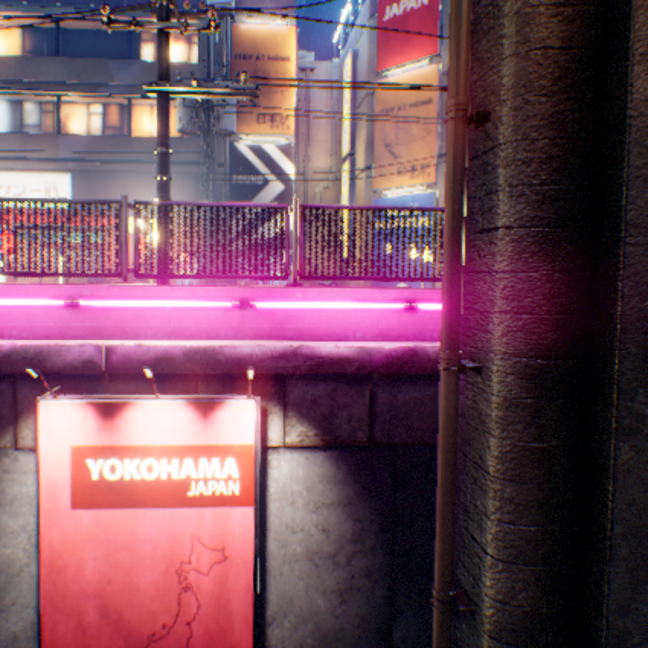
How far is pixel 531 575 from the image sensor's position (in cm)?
501

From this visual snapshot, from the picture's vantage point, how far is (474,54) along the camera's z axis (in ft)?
17.2

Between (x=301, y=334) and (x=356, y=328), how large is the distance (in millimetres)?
810

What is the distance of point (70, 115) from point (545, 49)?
20155 mm

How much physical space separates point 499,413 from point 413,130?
16135 mm

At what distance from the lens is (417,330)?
7.38 m

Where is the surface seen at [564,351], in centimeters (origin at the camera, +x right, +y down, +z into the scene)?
(221, 24, 484)

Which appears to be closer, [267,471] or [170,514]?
[170,514]

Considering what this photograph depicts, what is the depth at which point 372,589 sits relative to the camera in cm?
731

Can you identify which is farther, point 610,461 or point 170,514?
point 170,514

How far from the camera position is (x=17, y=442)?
6254mm

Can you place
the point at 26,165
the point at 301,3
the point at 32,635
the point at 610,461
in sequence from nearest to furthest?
the point at 610,461
the point at 32,635
the point at 26,165
the point at 301,3

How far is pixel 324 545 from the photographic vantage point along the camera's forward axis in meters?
7.11

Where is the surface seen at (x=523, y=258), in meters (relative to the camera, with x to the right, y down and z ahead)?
(1.83, -0.62, 4.74)

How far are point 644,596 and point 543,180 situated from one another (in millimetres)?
3799

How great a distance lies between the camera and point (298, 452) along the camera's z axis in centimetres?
692

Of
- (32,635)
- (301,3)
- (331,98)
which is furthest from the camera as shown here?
(301,3)

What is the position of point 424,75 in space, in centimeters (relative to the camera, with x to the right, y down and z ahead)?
(369, -931, 1833)

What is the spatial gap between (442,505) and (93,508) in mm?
4115

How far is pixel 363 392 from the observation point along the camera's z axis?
22.8 ft

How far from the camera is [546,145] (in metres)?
4.64

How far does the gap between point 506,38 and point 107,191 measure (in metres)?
17.9

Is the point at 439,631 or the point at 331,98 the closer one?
the point at 439,631
